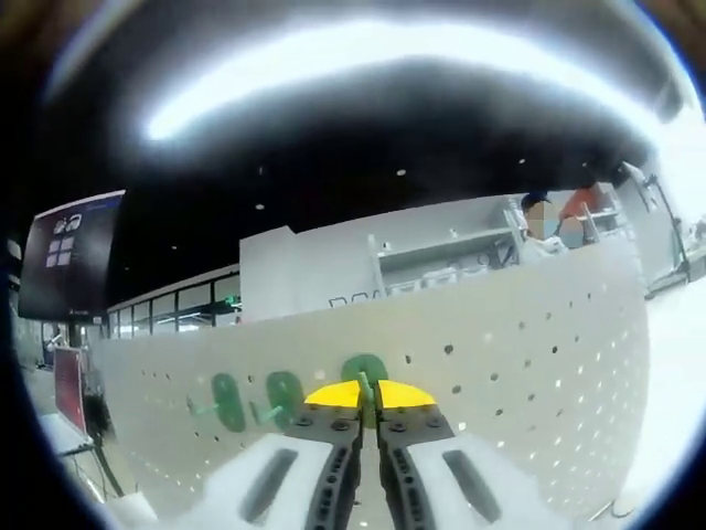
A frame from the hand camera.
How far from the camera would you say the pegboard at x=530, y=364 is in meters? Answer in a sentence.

I'd say 0.11 m.

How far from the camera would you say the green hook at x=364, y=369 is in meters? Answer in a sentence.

I'd say 0.12 m.

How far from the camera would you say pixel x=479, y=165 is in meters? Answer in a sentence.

I'd say 2.39 m.

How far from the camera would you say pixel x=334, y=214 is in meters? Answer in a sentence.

I'd say 2.86 m.

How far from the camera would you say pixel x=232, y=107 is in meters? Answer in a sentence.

I'd say 1.26 m.

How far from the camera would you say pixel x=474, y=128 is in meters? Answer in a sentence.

I'd say 1.89 m.

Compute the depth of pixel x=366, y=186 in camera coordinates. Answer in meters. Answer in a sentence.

It's 2.50 m away.

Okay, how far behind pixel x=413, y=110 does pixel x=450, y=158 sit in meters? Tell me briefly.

by 0.58 m

